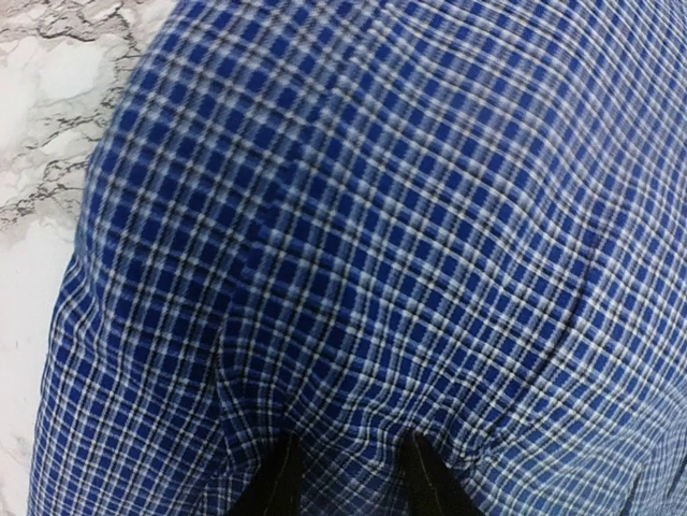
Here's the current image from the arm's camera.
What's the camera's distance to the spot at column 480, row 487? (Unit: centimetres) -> It's roughly 8.7 cm from the lens.
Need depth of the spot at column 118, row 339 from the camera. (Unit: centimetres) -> Maybe 7.9 cm.
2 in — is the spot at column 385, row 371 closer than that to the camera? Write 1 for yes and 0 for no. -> 0
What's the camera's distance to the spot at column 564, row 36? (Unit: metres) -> 0.081 m or so.
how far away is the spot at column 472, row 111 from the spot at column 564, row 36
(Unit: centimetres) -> About 4.4 cm.
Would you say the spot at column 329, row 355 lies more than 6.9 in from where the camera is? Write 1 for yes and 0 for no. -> 0
